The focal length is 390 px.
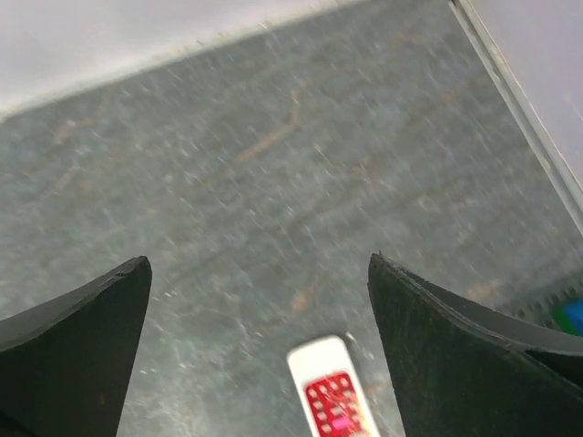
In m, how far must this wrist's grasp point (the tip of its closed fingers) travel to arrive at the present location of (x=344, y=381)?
0.24

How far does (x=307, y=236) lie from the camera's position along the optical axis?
1.325 feet

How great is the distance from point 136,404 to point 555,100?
20.00 inches

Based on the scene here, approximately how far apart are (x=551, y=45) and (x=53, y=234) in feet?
1.84

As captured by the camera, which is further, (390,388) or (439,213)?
(439,213)

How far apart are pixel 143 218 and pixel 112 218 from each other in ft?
0.12

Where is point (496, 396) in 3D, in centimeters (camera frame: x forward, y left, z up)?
(7.2, -3.6, -3.2)

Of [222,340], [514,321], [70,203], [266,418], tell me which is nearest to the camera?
[514,321]

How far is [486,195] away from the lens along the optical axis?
40.3 cm

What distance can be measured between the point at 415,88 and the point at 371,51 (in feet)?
0.23

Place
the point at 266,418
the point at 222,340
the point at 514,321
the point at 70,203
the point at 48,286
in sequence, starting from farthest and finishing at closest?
1. the point at 70,203
2. the point at 48,286
3. the point at 222,340
4. the point at 266,418
5. the point at 514,321

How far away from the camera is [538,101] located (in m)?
0.42

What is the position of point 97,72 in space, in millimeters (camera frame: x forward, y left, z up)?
(497, 256, 193)

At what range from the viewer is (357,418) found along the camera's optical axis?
33.2cm

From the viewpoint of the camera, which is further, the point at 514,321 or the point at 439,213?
the point at 439,213

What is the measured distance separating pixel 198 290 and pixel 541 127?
38.8cm

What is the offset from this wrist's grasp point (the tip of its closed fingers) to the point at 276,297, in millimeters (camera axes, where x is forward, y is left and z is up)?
(238, 2, -60)

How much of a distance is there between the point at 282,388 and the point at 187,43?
42.7 centimetres

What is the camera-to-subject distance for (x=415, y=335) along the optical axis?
0.11 m

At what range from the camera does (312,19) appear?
492 millimetres

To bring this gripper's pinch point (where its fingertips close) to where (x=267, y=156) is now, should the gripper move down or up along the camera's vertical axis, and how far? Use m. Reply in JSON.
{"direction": "up", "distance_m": 0.087}

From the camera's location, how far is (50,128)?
476 millimetres

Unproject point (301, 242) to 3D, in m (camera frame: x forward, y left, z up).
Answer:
(0.403, -0.009, -0.025)

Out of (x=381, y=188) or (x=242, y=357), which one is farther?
(x=381, y=188)

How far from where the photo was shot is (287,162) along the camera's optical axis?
43.2 centimetres

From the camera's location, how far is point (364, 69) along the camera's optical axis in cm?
46.1

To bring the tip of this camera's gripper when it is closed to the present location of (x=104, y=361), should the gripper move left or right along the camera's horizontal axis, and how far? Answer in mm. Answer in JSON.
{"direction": "left", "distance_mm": 38}
